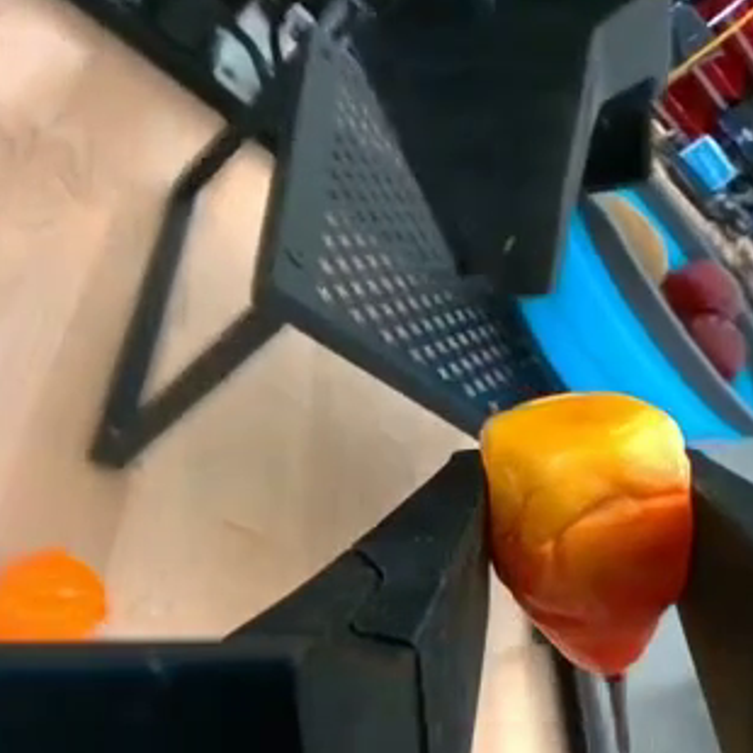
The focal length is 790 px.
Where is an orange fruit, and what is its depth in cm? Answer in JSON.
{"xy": [586, 518], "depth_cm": 8.7}
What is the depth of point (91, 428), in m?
0.345
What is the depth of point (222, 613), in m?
0.347
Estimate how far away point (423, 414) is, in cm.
55.9
